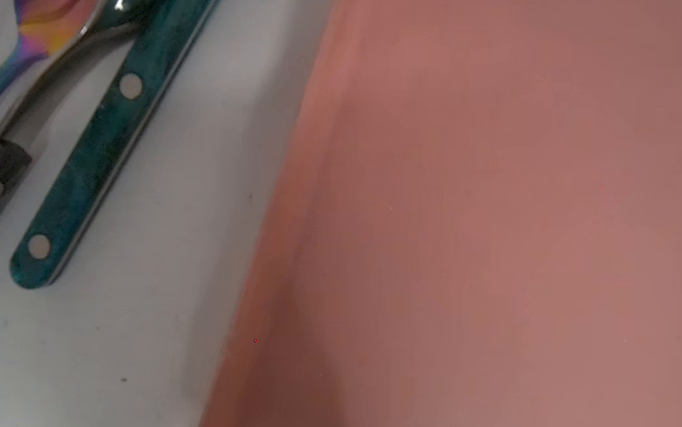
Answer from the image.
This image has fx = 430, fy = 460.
What distance is point (617,160) from the camera at? (in centimetres) -> 12.1cm
What distance is point (34,374) from the camera at? (in centimetres) -> 10.6cm
What distance is point (109,398) from the camera at? (in centimetres) -> 10.8cm
What distance is point (422,358) from the camera at? (in centimetres) -> 11.5cm
What distance is point (386,81) from the camera at? (in centimetres) -> 11.8cm
What distance is point (529,143) from the camera at? (in centimetres) -> 11.9cm
Tell me the distance from the viewpoint to point (230,175). (in centimetres) -> 11.4cm
